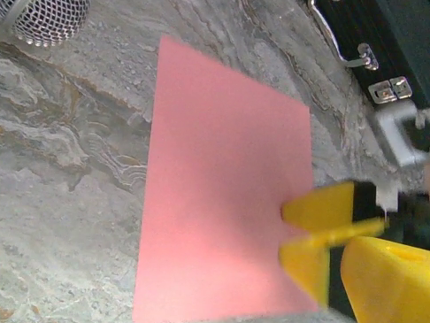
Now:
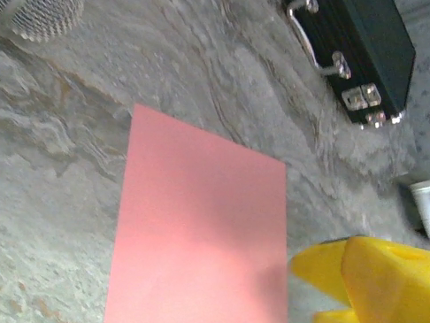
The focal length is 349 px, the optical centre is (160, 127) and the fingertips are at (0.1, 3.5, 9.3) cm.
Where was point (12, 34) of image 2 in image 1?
[17, 39]
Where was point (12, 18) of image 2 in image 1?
[15, 23]
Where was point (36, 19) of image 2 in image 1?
[41, 22]
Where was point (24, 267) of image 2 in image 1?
[37, 289]
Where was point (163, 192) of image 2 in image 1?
[183, 201]
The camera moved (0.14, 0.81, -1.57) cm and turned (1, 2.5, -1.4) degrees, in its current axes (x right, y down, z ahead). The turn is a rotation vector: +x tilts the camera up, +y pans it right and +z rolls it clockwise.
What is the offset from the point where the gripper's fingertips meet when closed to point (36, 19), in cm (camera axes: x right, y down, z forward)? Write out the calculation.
In image 1: (41, 22)
Lens distortion: small
Without the rotation = (41, 22) rotated by (-1, -2.5, 1.4) degrees = (27, 24)
Parallax in x = 27 - 36 = -9 px, too small to triangulate
Depth ≈ 18.3 cm
Right of the camera ≈ -6.6 cm
Down from the camera ≈ -5.8 cm
Offset = (right, down, depth) - fingertips = (-6.6, -5.8, 18.3) - (0.1, 3.5, 9.3) = (-6.7, -9.3, 9.0) cm
Is that point where the fingertips would close? no
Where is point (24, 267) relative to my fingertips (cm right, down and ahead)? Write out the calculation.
In image 1: (37, 289)
Lens distortion: small
Without the rotation = (37, 289) rotated by (-1, -2.5, 1.4) degrees = (14, 296)
Parallax in y = 296 - 267 = 29 px
Pixels from centre = 296 - 127 = 169 px
Depth = (focal length × move down - pixels from centre × move ahead) / parallax = (349 × 0.81 - 169 × (-1.57)) / 29 = (282.69 - (-265.33)) / 29 = 548.02 / 29 = 18.9 cm
Right of the camera ≈ -7.5 cm
Down from the camera ≈ 7.7 cm
Offset = (right, down, depth) - fingertips = (-7.5, 7.7, 18.9) - (0.1, 3.5, 9.3) = (-7.6, 4.2, 9.6) cm
Is that point where the fingertips would close? no
